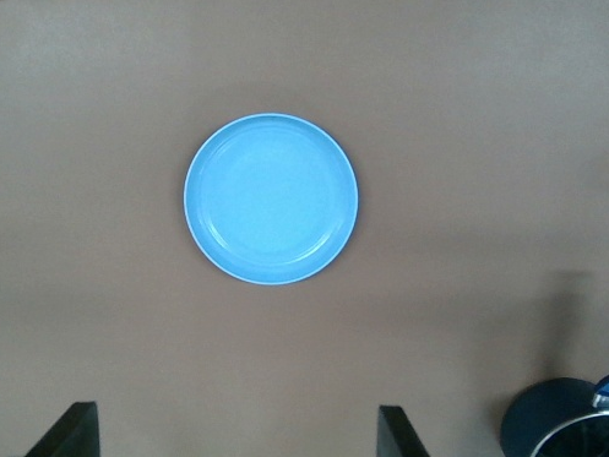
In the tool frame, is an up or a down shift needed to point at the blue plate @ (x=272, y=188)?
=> up
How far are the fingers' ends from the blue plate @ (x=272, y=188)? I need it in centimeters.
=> 41.7 cm
